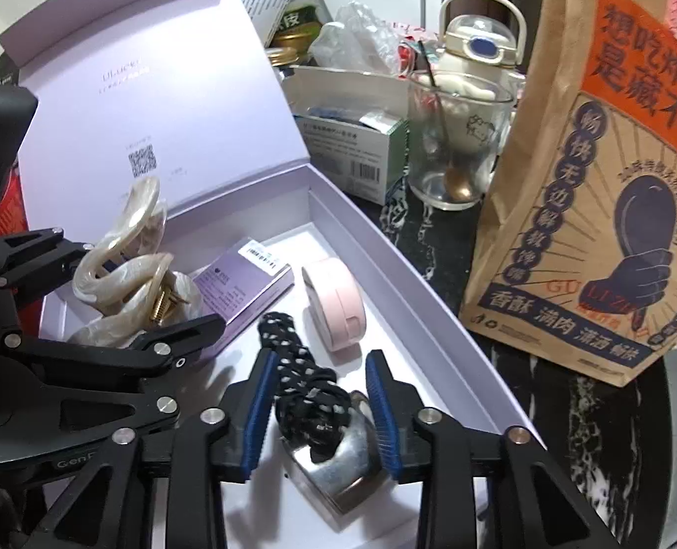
Q: Range to the polka-dot hair clip at (299, 385) in m? Leave out the unit.
A: 0.123
Q: Figure out the depth difference between the lilac gift box at (431, 315) and the closer pixel (125, 381)
Measure in m. Leave out the unit.
A: 0.052
Q: How far is pixel (517, 339) from where the picture was taken in m? Leave out the unit.
A: 0.163
Q: Please report the distance between the lens and pixel (478, 295). Measure in m. Leave out the unit.
A: 0.154
